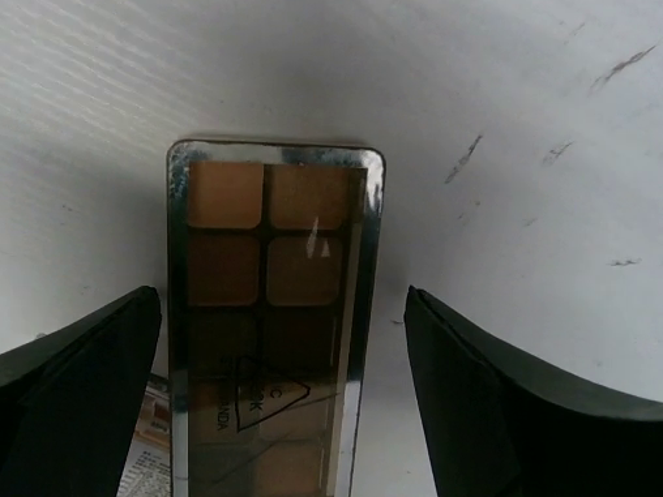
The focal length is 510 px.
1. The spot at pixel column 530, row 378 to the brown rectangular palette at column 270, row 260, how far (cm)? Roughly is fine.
7
